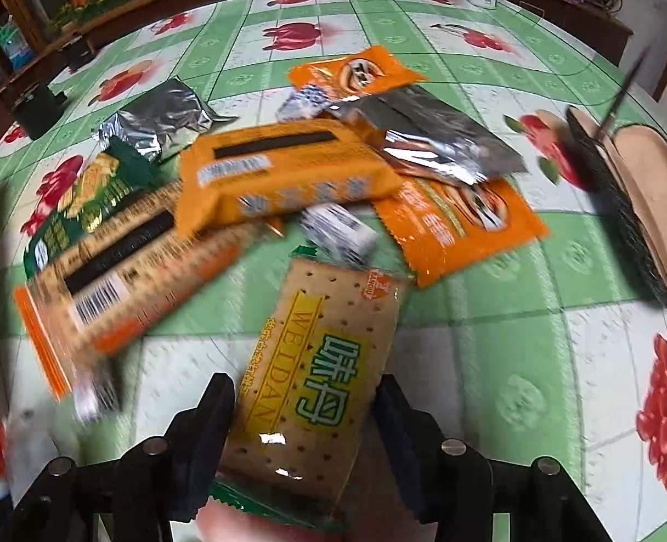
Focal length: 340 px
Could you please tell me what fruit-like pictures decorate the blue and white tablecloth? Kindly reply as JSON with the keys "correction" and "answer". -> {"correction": "The tablecloth is green and white, not blue and white.", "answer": "It is decorated with pictures of red fruit."}
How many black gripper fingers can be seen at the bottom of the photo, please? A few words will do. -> Two gripper fingers
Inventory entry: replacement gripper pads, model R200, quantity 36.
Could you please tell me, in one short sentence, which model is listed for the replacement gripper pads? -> The listed model is R200.
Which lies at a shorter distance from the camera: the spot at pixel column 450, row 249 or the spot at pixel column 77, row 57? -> The spot at pixel column 450, row 249 is closer.
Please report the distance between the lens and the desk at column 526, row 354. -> Around 12.9 cm.
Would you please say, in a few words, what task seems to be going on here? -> Picking up a packaged biscuit
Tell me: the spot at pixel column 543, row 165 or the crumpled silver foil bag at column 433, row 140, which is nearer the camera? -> The crumpled silver foil bag at column 433, row 140 is in front.
